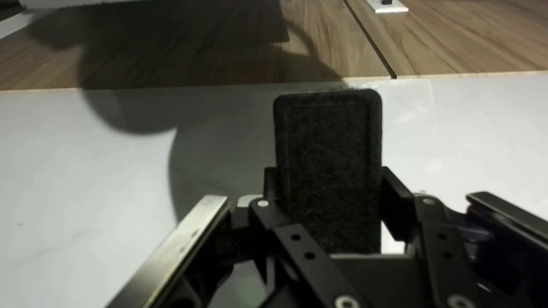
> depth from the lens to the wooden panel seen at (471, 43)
About 617 mm.
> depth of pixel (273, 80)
About 536 mm.
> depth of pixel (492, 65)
About 537 mm.
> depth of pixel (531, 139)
About 379 mm.
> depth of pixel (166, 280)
About 83 mm.
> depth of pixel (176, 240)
About 100 mm.
